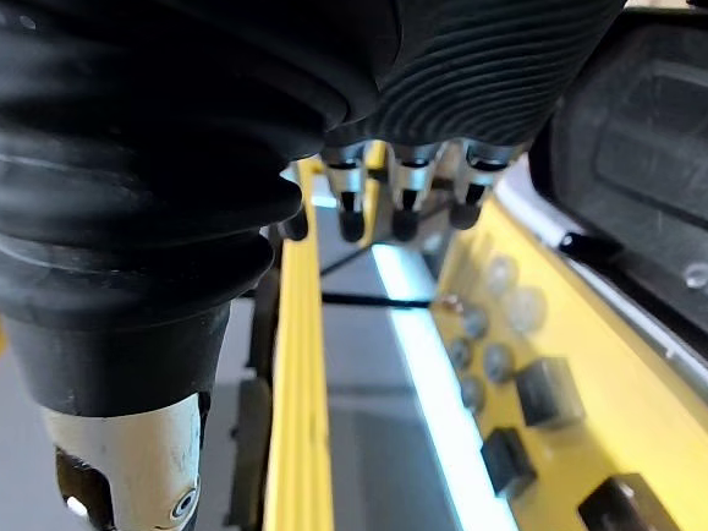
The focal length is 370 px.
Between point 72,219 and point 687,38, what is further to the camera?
point 687,38

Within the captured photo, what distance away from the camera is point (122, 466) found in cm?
6.8

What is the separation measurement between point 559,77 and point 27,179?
88mm

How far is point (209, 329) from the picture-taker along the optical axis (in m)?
0.066

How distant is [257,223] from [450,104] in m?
0.047

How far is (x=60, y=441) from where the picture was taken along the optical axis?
2.53 inches

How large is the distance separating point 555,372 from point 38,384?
27.84 inches

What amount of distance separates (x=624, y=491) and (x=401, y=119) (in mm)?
634

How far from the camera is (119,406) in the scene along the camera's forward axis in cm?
6.2

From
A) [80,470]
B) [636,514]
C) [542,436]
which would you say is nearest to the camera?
[80,470]

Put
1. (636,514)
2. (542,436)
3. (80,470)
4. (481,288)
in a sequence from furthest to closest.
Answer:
(481,288) → (542,436) → (636,514) → (80,470)

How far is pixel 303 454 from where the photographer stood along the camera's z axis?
1.209ft

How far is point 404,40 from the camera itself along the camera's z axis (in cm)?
5.7

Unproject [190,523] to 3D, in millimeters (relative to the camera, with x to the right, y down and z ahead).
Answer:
(-41, 64, 89)

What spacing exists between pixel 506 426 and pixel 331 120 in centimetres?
80.3

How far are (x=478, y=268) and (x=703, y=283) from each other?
0.719 m

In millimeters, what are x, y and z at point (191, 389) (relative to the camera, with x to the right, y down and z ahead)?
(-31, 24, 70)

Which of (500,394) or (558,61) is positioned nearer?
(558,61)

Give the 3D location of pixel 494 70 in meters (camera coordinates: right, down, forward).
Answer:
(0.026, -0.036, 0.069)

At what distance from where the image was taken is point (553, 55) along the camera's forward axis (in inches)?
2.67

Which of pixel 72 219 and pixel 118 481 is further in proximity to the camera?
pixel 118 481

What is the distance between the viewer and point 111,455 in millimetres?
66

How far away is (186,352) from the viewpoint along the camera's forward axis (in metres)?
0.064
